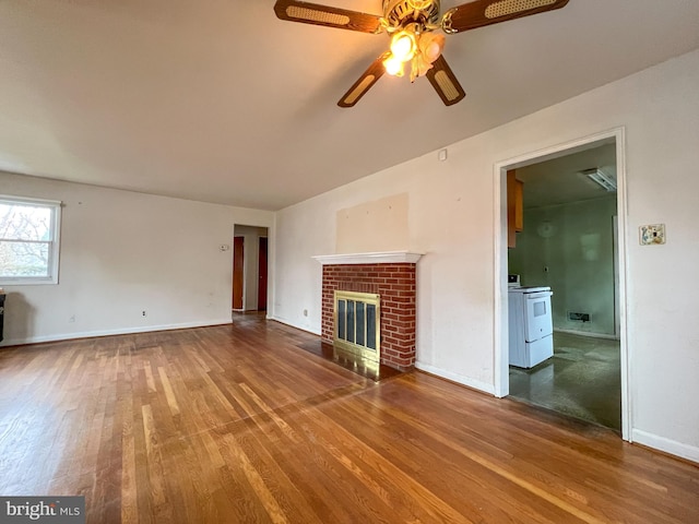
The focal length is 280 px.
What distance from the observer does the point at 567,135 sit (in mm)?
2205

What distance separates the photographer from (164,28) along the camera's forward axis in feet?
5.13

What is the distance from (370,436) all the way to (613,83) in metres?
2.97

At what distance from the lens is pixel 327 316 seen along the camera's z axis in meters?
4.48

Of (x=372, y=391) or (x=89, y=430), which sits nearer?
(x=89, y=430)

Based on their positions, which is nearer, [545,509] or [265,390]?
[545,509]

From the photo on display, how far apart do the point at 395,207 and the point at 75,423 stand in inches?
140

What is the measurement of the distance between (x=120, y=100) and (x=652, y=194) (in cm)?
388

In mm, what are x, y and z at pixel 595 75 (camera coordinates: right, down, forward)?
(1669, -1262, 1924)

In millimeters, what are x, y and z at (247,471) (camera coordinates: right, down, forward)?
(-570, 1167, 1584)

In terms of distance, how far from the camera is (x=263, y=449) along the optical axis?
69.7 inches

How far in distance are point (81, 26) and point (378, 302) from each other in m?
3.24

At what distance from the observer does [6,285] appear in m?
4.05

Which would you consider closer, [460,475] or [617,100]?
[460,475]

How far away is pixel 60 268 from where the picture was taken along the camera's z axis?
4.36 meters

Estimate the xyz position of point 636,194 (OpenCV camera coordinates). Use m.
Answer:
(1.92, -0.45, 1.91)

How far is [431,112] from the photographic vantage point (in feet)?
7.80

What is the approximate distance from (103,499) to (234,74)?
2519mm

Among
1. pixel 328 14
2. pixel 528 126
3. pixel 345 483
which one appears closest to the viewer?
pixel 328 14

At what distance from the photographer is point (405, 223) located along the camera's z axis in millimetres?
3484

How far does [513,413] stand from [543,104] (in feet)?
8.09

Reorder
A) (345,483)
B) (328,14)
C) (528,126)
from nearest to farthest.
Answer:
1. (328,14)
2. (345,483)
3. (528,126)

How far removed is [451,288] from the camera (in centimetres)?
294
